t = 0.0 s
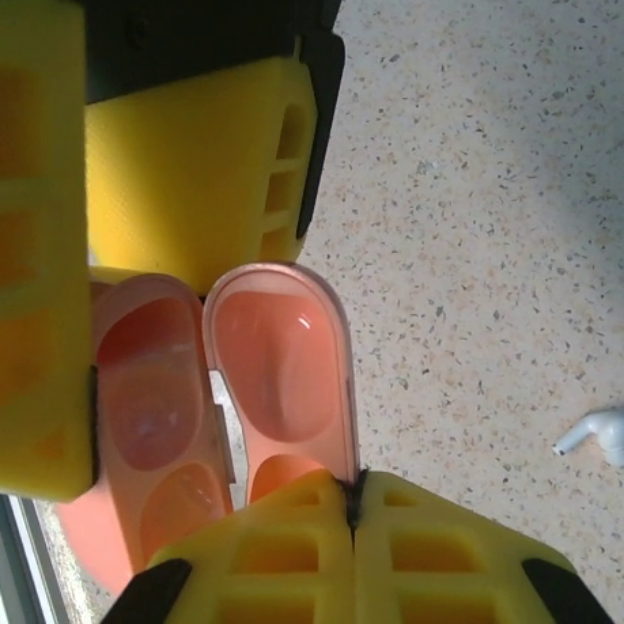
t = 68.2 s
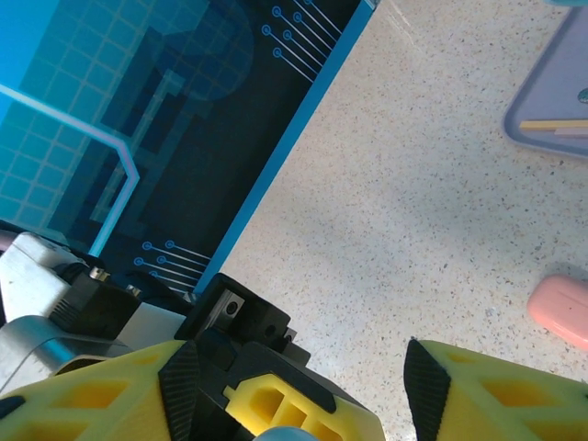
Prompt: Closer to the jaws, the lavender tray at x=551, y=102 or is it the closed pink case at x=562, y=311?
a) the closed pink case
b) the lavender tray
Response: a

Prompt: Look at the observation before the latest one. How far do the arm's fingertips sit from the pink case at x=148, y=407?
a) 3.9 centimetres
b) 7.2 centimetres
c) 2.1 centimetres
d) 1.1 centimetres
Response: a

